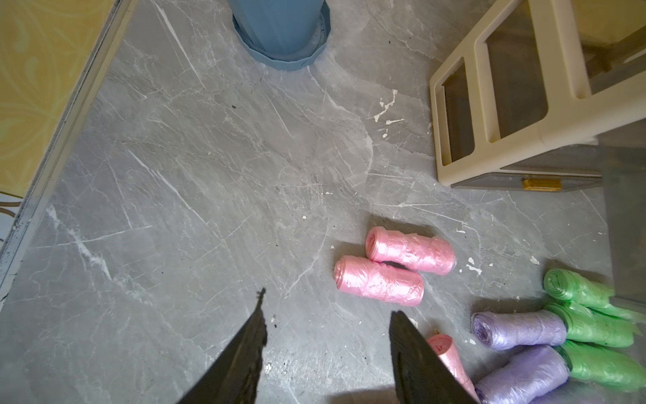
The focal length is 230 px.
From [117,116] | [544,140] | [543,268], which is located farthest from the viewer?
[543,268]

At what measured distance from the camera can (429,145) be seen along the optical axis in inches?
13.04

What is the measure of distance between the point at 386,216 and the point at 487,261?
0.503 ft

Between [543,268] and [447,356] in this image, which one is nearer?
[447,356]

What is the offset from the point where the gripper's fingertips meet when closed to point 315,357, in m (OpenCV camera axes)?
(-0.011, 0.122, 0.164)

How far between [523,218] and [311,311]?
1.066 feet

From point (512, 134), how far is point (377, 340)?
0.251 m

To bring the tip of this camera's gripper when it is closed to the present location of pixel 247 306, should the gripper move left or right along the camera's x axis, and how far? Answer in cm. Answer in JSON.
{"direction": "left", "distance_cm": 8.9}

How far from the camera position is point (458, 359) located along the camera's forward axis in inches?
9.93

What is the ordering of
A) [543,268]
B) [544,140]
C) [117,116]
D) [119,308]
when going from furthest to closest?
[543,268]
[117,116]
[119,308]
[544,140]

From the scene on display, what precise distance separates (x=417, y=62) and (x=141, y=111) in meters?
0.388

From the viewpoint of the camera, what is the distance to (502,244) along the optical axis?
1.042ft

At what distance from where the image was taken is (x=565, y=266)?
1.072ft

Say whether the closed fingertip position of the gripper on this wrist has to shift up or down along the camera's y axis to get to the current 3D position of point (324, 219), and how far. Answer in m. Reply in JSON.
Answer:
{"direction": "up", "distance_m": 0.023}

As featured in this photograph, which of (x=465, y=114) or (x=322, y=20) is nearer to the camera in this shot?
(x=465, y=114)

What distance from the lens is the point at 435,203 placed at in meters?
0.314

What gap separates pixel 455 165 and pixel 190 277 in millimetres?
338

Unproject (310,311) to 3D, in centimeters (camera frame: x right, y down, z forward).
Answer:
(-1.7, 12.8, 26.6)

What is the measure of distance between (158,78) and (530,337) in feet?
1.792

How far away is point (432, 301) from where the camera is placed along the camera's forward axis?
0.949 ft

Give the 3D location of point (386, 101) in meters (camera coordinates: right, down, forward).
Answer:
(0.091, -0.130, 0.331)

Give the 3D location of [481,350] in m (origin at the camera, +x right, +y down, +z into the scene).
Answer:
(0.200, 0.185, 0.288)

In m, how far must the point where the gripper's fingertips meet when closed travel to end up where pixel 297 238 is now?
0.186

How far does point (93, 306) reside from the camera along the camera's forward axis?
0.776ft

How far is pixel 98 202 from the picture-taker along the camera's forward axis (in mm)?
253

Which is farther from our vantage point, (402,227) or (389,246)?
(402,227)

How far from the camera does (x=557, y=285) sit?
0.298m
